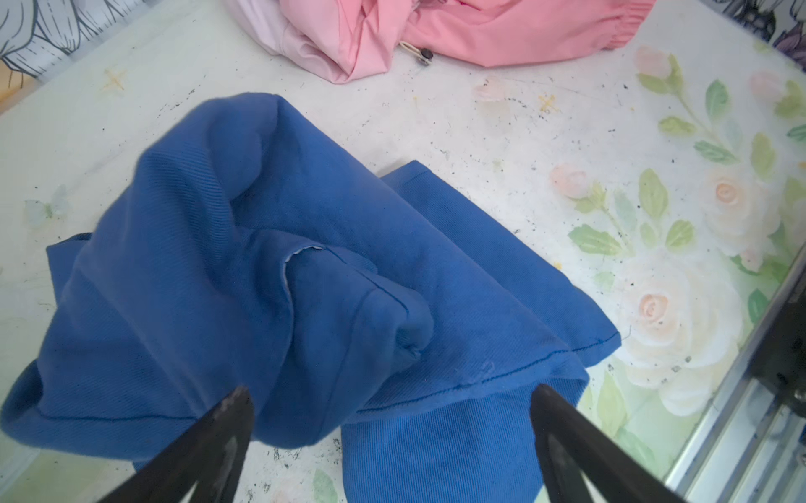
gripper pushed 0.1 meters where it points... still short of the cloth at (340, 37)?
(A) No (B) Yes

(B)

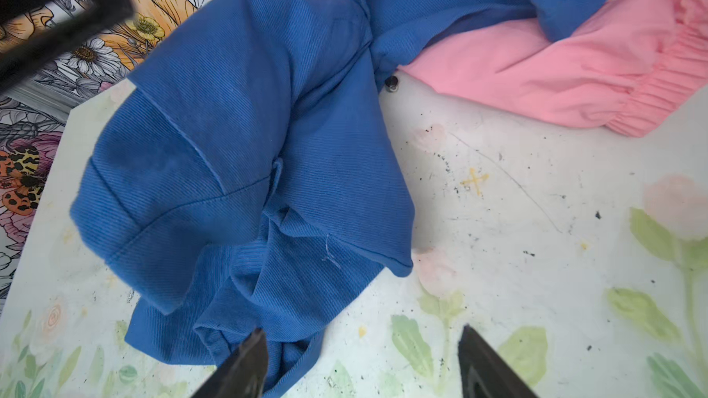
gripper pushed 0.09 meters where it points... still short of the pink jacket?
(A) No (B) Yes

(B)

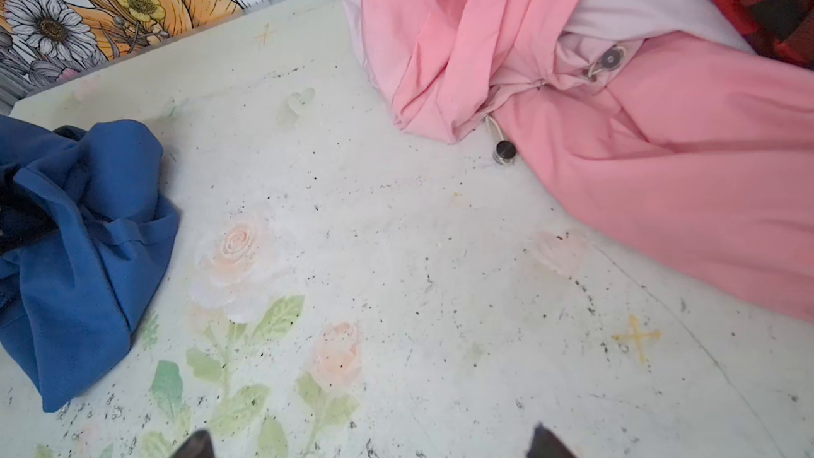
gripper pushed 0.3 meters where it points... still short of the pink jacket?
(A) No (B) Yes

(A)

